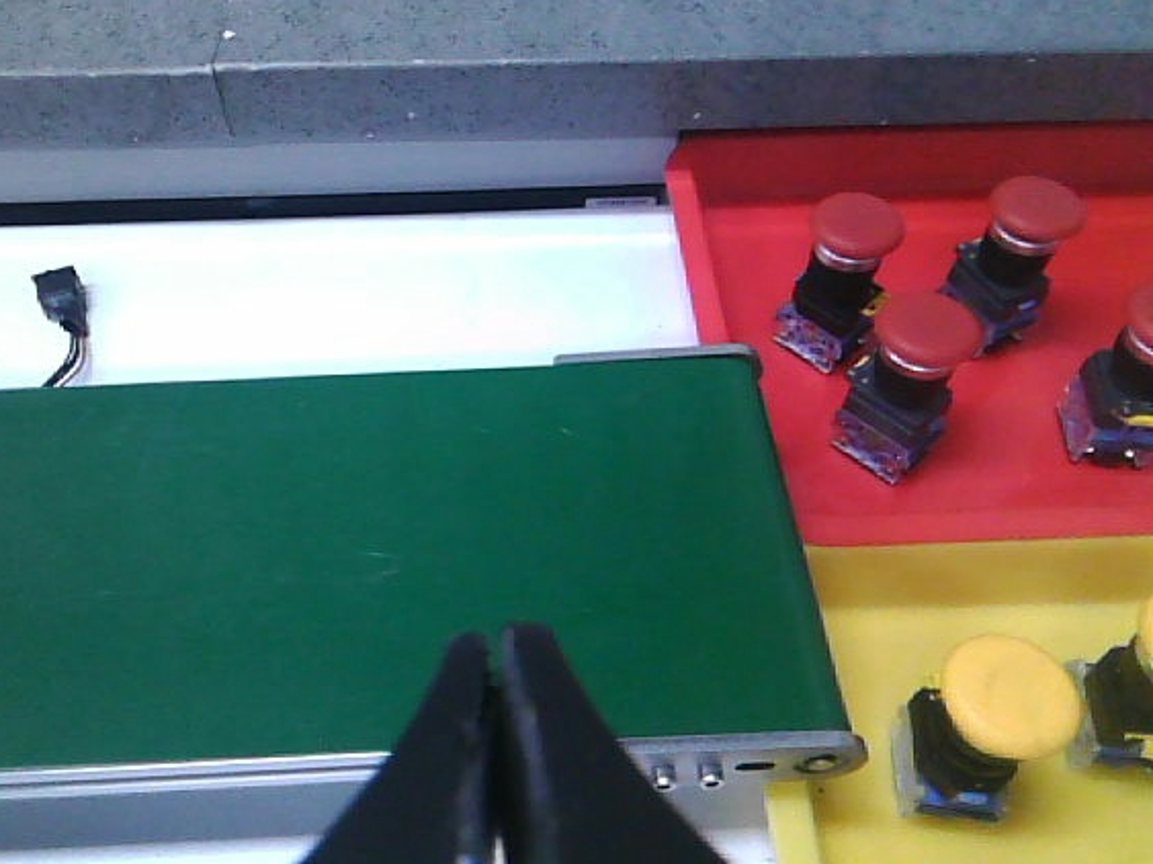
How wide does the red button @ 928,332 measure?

Around 36 mm across.

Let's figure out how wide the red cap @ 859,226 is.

Looks like 36 mm.

